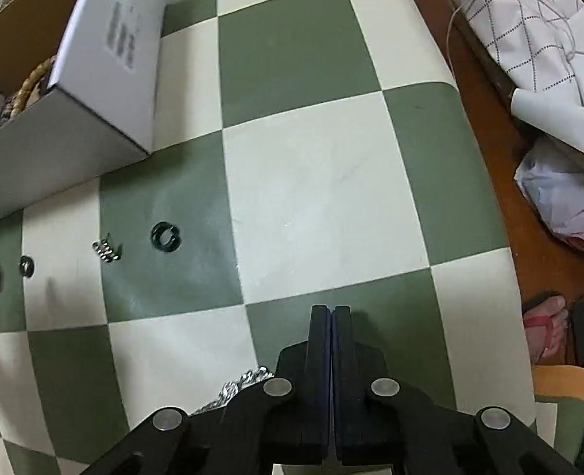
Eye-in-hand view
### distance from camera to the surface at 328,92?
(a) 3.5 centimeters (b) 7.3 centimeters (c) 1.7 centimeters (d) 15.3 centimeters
(d) 15.3 centimeters

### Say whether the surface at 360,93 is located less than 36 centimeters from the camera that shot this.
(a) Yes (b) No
(a) Yes

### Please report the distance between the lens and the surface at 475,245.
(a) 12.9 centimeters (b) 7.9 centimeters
(a) 12.9 centimeters

